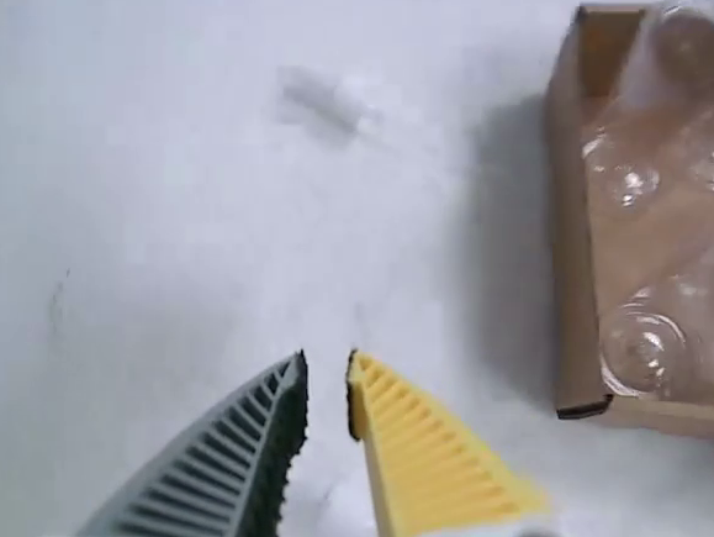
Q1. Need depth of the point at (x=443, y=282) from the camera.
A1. Roughly 24.5 centimetres from the viewpoint.

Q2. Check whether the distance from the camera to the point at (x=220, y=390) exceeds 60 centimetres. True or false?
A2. false

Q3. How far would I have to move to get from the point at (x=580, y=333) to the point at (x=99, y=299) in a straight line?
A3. It comes to 20.0 centimetres.

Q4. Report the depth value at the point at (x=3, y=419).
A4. About 23.2 centimetres from the camera.

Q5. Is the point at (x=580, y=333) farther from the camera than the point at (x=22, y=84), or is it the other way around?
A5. The point at (x=22, y=84) is farther.

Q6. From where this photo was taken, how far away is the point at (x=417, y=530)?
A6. That's 8.1 centimetres.

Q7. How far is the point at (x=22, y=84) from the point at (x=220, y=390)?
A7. Estimated: 19.9 centimetres.

